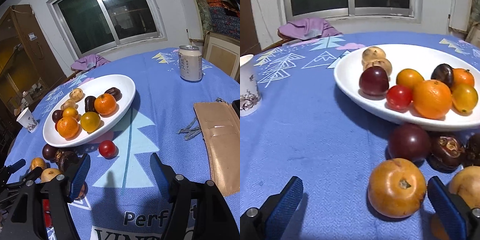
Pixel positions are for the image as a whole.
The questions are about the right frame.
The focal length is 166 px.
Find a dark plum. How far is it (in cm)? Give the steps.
Position in the image: (409, 142)
Edges: (388, 138), (431, 147)
Size in pixels = sqrt((431 - 388)^2 + (147 - 138)^2) = 44 px
Real size: about 3.9 cm
Distance = focal length * real size / size in pixels = 166 * 3.9 / 44 = 14.7 cm
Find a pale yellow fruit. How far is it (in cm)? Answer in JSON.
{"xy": [474, 188], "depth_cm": 9.5}
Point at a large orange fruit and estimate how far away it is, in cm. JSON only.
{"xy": [397, 187], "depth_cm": 10.5}
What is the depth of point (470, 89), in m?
0.173
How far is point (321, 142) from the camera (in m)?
0.175
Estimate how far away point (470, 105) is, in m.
0.176
